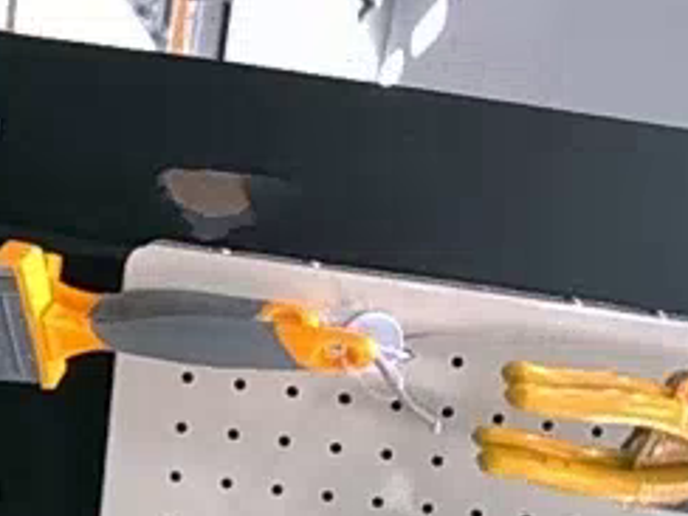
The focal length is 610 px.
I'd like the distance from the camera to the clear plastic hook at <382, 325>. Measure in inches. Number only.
12.9
